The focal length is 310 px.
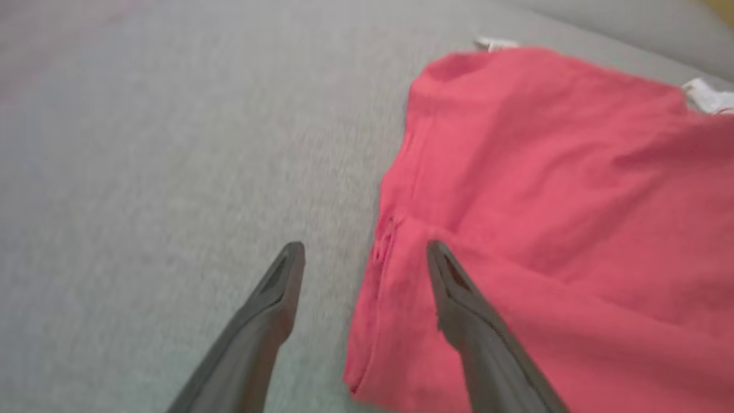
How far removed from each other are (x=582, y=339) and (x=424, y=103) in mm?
148

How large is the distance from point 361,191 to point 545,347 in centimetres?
10.9

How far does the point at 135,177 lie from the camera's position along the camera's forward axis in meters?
0.149

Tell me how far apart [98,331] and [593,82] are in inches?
11.71

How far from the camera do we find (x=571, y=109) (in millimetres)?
197

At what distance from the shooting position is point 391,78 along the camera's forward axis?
0.229 m

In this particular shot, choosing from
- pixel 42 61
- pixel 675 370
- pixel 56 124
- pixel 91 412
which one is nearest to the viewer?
pixel 91 412

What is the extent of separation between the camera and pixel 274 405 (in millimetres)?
110

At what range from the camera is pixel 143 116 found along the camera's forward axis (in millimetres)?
173

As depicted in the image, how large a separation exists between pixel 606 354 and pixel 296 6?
1.081 feet

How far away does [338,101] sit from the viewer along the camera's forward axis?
0.663ft

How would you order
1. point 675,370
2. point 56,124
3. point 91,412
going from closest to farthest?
1. point 91,412
2. point 675,370
3. point 56,124

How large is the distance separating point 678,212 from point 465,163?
0.130 m

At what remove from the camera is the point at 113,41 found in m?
0.221

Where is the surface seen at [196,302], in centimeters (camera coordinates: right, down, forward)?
(-6.9, 3.9, 12.3)

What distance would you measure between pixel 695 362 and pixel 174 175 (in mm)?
249

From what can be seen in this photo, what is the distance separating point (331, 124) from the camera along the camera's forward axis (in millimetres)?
189

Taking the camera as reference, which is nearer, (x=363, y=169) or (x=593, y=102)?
(x=363, y=169)

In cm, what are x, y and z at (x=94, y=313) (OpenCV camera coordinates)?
(-10.5, 4.1, 11.2)

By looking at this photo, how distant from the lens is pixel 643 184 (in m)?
0.174

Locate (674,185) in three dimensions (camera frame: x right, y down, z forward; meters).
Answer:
(0.183, -0.013, 0.179)

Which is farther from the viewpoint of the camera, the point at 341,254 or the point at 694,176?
the point at 694,176

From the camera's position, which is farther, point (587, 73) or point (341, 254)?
point (587, 73)
